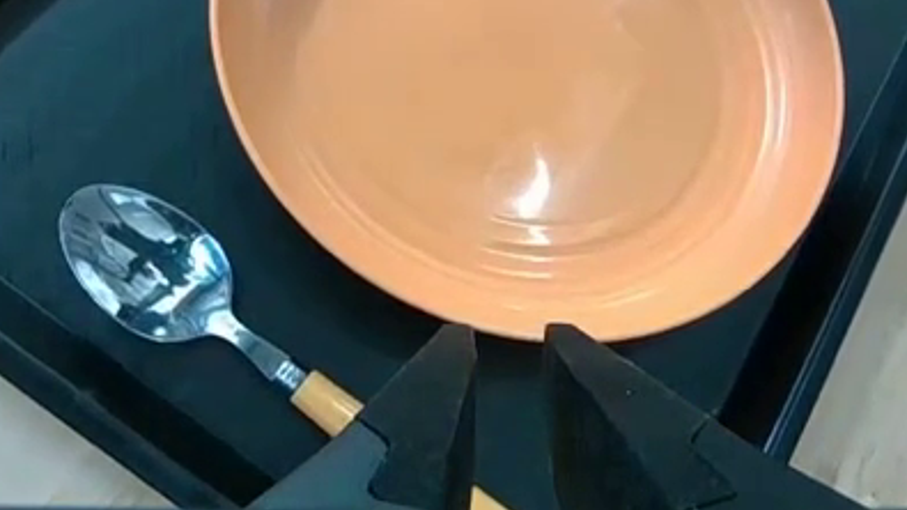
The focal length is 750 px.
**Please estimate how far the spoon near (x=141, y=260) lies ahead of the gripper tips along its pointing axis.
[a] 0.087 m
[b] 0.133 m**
[b]

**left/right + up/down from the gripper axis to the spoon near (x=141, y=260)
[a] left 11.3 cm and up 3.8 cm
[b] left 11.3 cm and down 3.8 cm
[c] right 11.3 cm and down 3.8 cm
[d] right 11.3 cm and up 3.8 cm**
[b]

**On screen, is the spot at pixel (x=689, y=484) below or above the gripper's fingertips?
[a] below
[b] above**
[a]

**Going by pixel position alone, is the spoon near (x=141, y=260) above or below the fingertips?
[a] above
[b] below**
[a]

